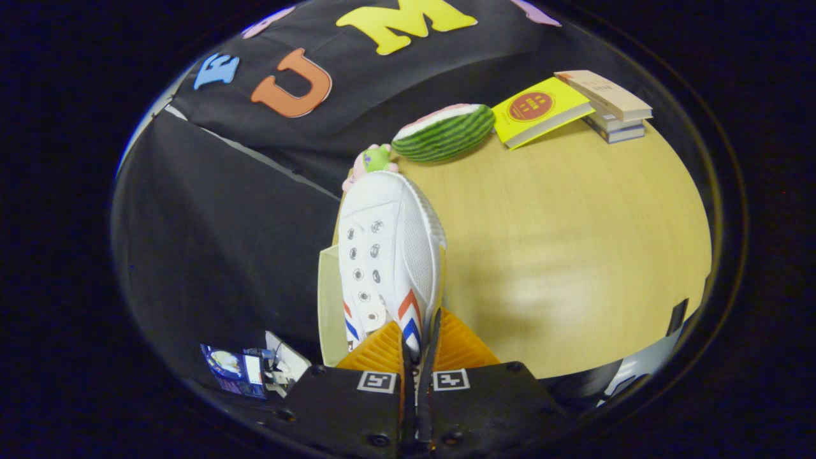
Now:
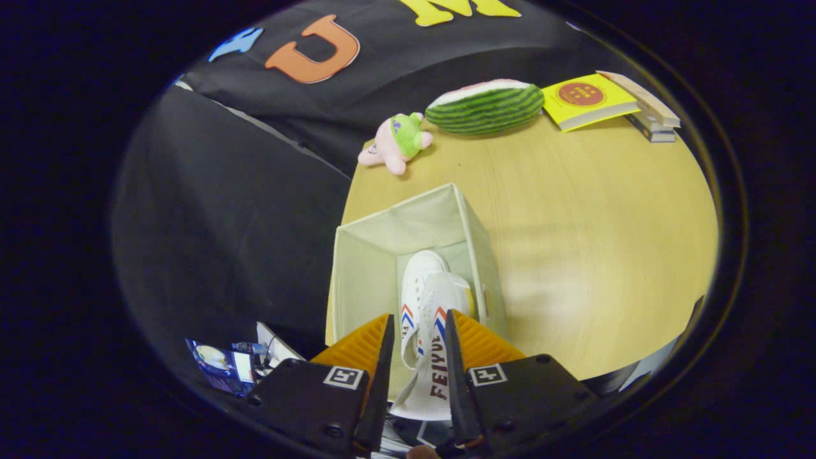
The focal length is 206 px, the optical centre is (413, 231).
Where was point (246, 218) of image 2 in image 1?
[252, 240]
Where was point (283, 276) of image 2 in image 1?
[287, 290]
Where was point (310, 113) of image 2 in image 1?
[298, 145]
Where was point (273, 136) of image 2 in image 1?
[269, 166]
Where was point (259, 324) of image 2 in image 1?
[267, 332]
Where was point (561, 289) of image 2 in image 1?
[499, 295]
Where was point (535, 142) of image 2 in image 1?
[484, 163]
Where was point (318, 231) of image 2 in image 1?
[316, 249]
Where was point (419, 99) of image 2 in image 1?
[391, 126]
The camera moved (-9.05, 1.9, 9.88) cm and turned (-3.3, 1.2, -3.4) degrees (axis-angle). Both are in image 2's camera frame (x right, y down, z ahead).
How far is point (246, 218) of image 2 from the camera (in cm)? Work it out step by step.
Match in image 1: (252, 240)
Lens distortion: too large to triangulate
Depth by eye ~ 59.3 cm
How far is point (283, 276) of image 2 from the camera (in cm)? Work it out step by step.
Match in image 1: (287, 290)
Lens distortion: too large to triangulate
Depth by eye ~ 73.3 cm
